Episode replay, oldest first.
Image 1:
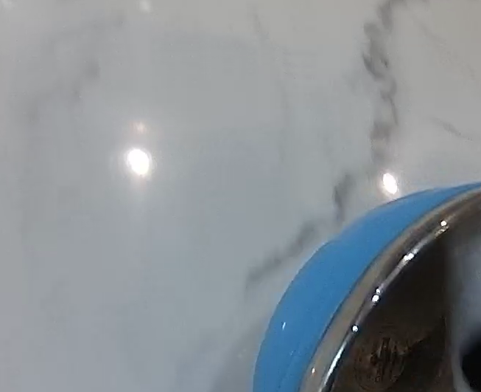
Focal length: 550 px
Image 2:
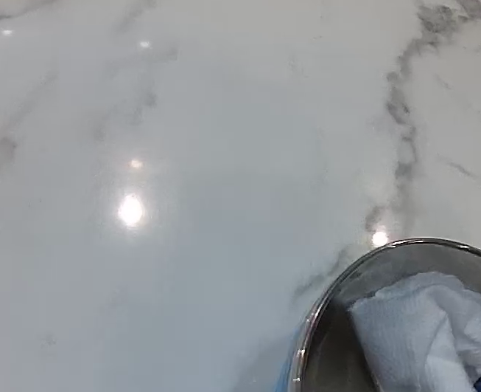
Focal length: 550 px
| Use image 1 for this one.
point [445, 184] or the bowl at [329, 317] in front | The bowl at [329, 317]. |
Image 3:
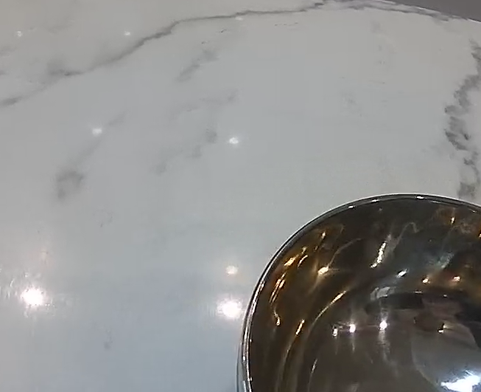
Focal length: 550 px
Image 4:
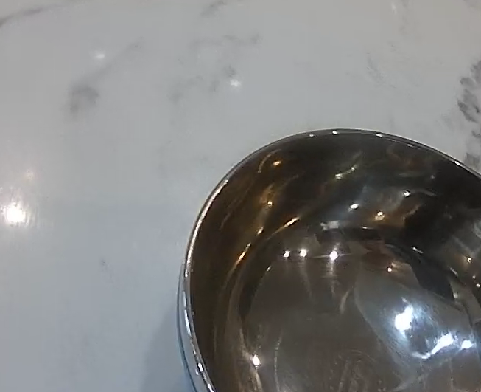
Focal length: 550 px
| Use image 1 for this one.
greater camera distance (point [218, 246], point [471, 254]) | Point [218, 246]. |
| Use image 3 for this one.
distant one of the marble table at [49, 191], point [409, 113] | Point [409, 113]. |
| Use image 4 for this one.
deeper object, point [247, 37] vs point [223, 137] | Point [247, 37]. |
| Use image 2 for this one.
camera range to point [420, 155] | 320 mm. |
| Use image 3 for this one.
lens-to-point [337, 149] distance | 304 mm. |
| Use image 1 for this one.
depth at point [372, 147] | 269 mm. |
